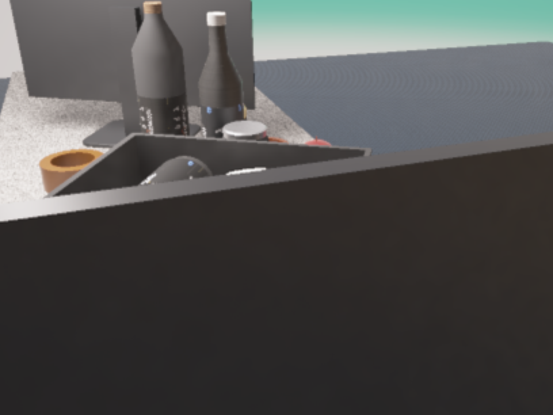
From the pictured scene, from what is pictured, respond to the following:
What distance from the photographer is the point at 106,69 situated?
133.4 cm

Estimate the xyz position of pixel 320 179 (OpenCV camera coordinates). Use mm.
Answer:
(24, -15, 335)

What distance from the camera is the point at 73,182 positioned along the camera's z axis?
860 mm

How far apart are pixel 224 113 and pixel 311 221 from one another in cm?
74.8

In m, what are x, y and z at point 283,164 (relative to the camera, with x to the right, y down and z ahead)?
(0.012, -0.069, 0.993)

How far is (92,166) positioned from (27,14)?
0.595 m

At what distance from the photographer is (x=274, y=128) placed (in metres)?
1.434

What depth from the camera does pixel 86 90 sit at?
4.480 feet

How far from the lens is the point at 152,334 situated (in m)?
0.343

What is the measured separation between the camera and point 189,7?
123.5 centimetres

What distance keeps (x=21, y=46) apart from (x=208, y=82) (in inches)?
21.41

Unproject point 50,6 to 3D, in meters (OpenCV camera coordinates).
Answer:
(-0.463, -0.415, 1.301)

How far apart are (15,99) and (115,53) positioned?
532mm

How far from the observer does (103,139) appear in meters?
1.349

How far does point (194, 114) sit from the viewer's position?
5.047 feet

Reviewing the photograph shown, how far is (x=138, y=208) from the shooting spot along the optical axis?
1.017ft
